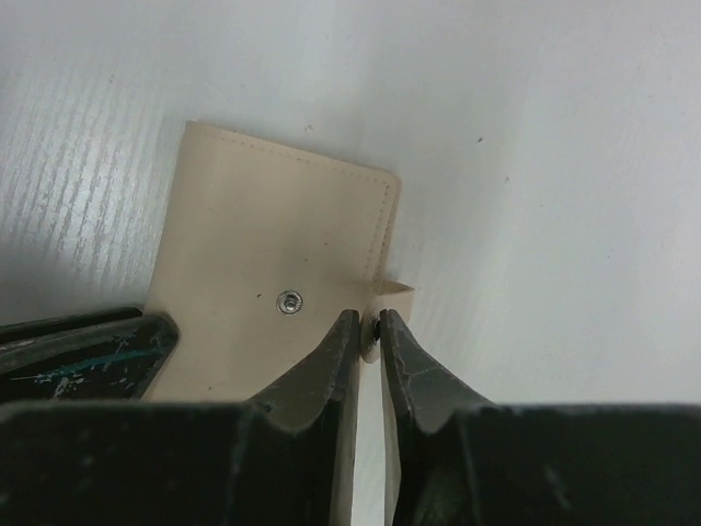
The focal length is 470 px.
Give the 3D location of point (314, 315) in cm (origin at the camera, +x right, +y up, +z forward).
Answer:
(-1.2, -1.8, 16.7)

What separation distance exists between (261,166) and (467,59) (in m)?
0.09

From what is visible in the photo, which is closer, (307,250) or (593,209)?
(307,250)

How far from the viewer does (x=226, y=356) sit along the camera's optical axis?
0.17m

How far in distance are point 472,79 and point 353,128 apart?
5.4 cm

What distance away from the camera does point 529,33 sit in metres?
0.19

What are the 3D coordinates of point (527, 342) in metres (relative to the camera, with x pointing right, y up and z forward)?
(0.081, -0.036, 0.211)

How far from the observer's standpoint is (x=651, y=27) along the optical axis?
0.21 meters

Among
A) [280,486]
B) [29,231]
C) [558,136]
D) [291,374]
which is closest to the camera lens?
[280,486]

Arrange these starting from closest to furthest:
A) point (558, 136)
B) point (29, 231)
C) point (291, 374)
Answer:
point (291, 374), point (29, 231), point (558, 136)

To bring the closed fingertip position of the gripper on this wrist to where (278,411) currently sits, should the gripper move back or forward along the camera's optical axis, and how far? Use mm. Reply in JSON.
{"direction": "back", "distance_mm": 76}

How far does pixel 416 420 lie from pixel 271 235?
0.11m

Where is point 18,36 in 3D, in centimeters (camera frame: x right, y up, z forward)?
(-10.2, 6.9, 14.9)

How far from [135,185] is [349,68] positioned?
0.09m

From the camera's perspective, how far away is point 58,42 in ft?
0.50

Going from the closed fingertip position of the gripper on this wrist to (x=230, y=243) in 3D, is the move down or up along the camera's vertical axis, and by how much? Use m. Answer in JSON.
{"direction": "up", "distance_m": 0.024}

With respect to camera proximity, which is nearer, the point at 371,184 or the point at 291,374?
the point at 291,374

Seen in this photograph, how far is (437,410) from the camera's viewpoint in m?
0.07

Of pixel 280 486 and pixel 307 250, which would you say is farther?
pixel 307 250

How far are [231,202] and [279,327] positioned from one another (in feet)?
0.15

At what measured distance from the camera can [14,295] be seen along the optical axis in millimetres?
158

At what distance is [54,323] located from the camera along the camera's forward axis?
0.14 m

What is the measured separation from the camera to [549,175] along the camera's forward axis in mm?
203

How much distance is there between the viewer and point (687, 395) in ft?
0.79

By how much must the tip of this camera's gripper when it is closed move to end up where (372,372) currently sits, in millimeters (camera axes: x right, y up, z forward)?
(4, -27, 45)

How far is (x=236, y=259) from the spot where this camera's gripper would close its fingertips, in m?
0.05

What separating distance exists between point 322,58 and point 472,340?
12.9 cm
